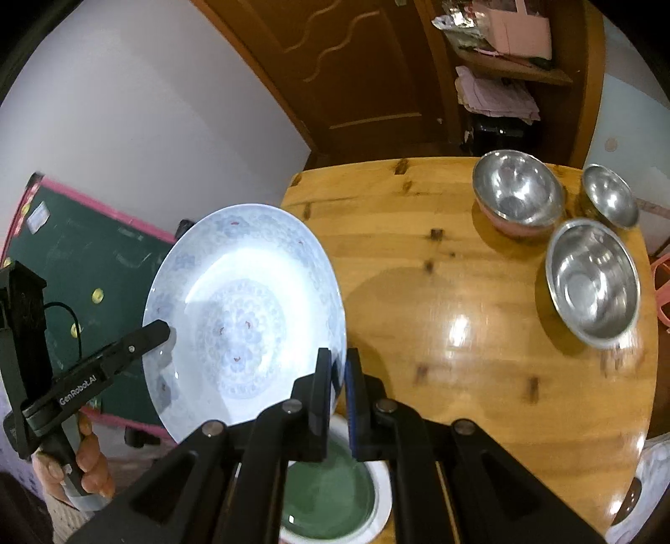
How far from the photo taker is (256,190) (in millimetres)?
1134

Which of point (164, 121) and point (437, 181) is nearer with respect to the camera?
point (437, 181)

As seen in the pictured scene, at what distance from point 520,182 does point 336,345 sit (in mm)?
314

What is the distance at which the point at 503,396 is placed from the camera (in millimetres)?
220

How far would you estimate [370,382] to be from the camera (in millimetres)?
94

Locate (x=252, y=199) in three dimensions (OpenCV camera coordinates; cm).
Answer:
(-39.3, -41.4, 111.2)

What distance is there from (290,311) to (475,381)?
222 mm

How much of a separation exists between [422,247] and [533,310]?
0.17 meters

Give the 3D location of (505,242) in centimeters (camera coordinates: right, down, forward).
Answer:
(22.1, -5.9, 27.6)

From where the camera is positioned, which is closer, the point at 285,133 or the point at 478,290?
the point at 478,290

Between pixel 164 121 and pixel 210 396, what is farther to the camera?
pixel 164 121

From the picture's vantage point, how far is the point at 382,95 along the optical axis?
101.8 centimetres

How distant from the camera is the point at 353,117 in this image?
3.932 feet

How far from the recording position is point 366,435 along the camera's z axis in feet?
0.22

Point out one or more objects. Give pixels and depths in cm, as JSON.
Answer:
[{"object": "green-centred plate", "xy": [331, 498], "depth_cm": 24.1}, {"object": "pale blue patterned plate", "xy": [243, 318], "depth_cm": 16.7}]

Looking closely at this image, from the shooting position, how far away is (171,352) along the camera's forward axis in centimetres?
17.5

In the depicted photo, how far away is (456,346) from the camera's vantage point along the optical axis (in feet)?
0.87

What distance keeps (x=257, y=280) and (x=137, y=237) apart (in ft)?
1.79
